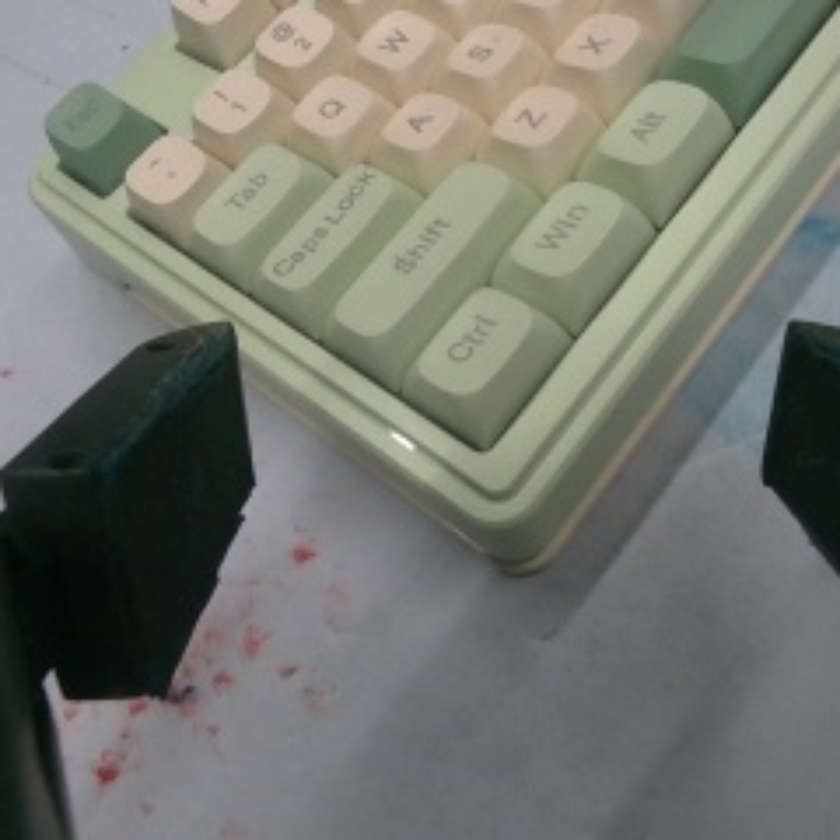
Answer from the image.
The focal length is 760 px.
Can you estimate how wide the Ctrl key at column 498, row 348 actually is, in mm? 17 millimeters
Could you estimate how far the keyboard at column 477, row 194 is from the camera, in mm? 126 millimeters
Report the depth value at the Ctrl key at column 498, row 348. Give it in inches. 4.5 inches
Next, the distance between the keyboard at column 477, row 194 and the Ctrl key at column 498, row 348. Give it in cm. 3.0 centimeters
